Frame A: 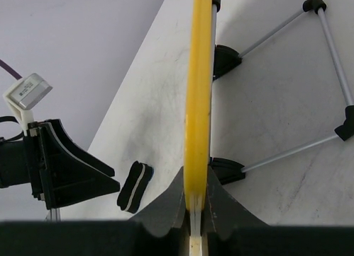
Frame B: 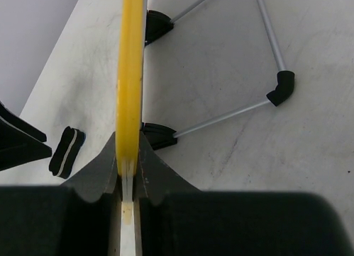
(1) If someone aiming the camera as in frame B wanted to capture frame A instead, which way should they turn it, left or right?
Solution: left
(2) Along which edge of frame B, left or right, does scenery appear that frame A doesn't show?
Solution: right
